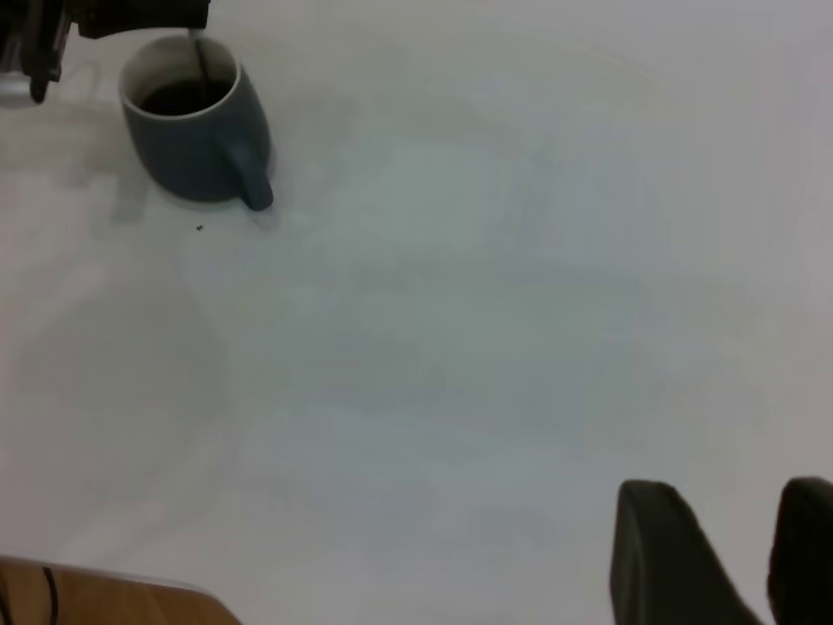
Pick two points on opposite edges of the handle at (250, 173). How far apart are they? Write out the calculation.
Actual size ≈ 6.1 cm
Endpoints: (232, 132), (265, 208)
Apparent size = √((265 − 232)² + (208 − 132)²) = 83 px
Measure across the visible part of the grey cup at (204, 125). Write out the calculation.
Actual size ≈ 9.0 cm
Endpoints: (136, 145), (262, 109)
Apparent size = √((262 − 136)² + (145 − 109)²) = 131 px
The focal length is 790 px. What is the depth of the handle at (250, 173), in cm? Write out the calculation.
Depth = focal length × actual size ÷ apparent size = 790 × 6.1 ÷ 83 = 58.1 cm
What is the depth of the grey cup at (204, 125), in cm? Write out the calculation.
Depth = focal length × actual size ÷ apparent size = 790 × 9.0 ÷ 131 = 54.3 cm
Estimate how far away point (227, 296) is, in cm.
54.9
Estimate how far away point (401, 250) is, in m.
0.571
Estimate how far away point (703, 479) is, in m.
0.490
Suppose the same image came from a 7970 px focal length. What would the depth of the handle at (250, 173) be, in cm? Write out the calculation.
Depth = focal length × actual size ÷ apparent size = 7970 × 6.1 ÷ 83 = 585.7 cm
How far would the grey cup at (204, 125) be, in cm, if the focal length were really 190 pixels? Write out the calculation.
Depth = focal length × actual size ÷ apparent size = 190 × 9.0 ÷ 131 = 13.1 cm
